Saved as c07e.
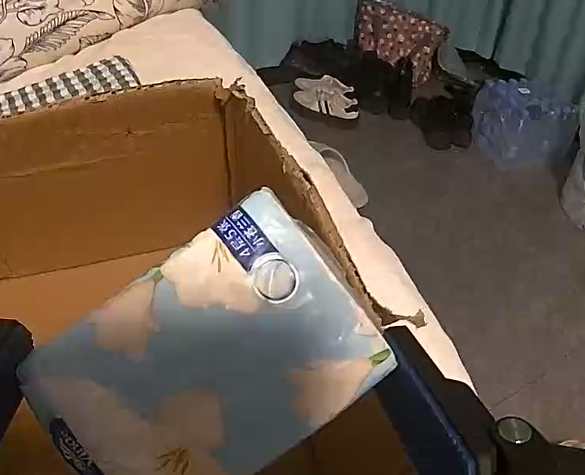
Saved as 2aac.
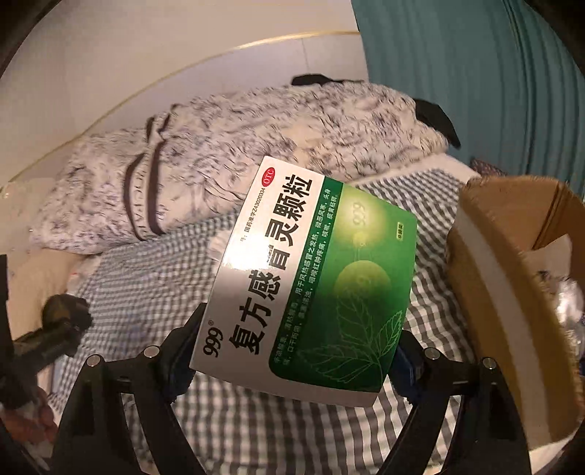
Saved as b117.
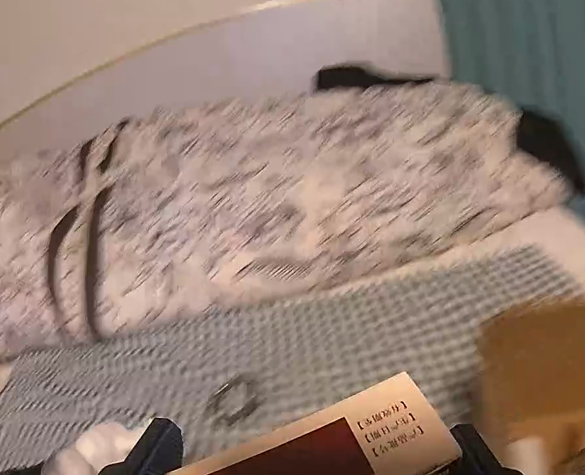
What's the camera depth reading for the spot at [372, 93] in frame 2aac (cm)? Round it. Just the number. 61
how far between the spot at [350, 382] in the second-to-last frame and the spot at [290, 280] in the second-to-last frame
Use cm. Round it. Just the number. 5
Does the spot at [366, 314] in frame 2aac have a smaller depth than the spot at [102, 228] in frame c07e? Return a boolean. true
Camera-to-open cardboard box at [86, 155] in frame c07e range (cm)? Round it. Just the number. 28
